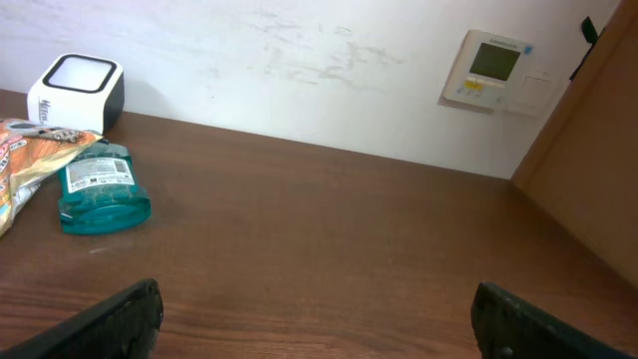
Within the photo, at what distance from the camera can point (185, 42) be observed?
1.754 feet

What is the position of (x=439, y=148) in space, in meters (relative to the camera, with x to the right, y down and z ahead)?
(0.259, -0.063, 0.680)

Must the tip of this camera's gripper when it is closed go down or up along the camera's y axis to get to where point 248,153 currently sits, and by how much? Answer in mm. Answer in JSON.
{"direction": "up", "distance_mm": 77}

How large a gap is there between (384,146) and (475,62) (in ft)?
0.740

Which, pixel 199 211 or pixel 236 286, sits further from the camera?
pixel 199 211

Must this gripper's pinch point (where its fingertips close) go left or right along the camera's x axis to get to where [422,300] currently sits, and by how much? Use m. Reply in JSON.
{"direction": "right", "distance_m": 0.113}

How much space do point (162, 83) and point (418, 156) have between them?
1.684 feet

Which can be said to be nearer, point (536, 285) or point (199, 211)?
point (199, 211)

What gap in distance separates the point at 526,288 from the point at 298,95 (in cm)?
46.0

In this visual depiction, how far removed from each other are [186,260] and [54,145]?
0.592 feet

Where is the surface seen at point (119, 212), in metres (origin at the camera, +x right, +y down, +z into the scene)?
(-0.195, 0.034, 0.317)

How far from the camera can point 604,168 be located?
1.789ft

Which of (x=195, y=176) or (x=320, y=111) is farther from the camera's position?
(x=320, y=111)

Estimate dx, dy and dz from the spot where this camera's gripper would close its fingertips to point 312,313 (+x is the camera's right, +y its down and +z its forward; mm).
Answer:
(-3, 89, 201)

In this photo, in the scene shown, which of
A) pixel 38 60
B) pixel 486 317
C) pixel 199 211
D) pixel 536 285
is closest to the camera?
pixel 486 317

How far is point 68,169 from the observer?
0.340 m

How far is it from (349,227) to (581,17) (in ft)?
1.901

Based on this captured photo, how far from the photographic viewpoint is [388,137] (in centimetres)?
65.7

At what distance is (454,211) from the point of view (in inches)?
21.04

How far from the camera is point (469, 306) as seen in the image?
13.84 inches

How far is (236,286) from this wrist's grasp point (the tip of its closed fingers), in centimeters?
23.0

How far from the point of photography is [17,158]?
0.970 feet

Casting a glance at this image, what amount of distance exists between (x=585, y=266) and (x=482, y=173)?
281mm

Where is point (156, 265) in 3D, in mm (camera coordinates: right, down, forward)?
(-150, 82, 300)

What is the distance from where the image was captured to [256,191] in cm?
44.9

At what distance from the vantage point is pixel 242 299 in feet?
0.954

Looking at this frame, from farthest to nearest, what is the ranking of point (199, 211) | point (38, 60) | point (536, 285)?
point (38, 60) > point (536, 285) > point (199, 211)
